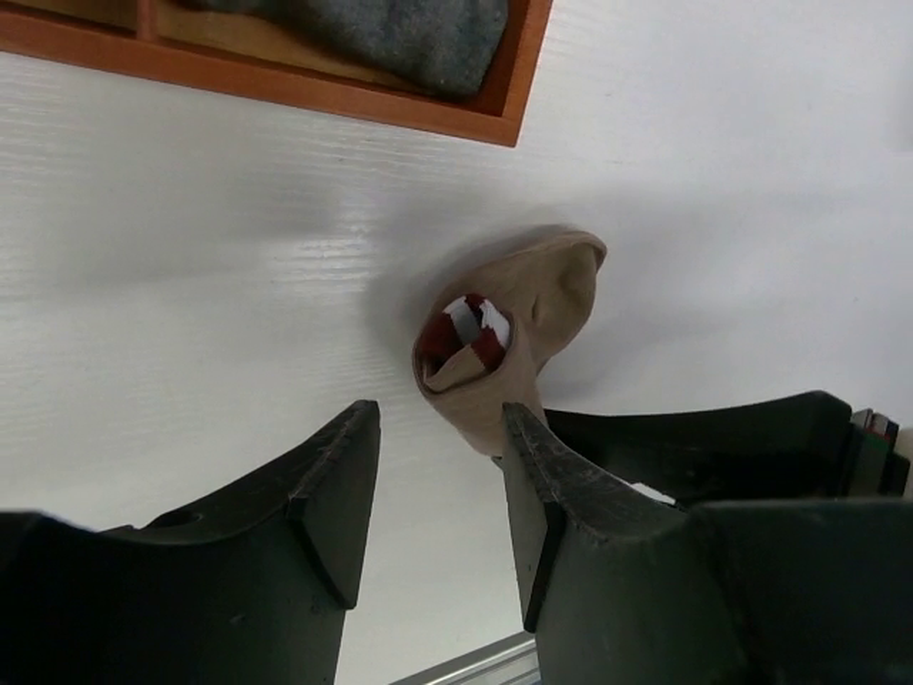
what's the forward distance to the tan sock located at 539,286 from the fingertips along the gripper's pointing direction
The fingertips would draw even with the tan sock located at 539,286 after a forward move of 0.084 m.

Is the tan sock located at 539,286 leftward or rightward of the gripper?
With respect to the fingers, the tan sock located at 539,286 is located on the right.

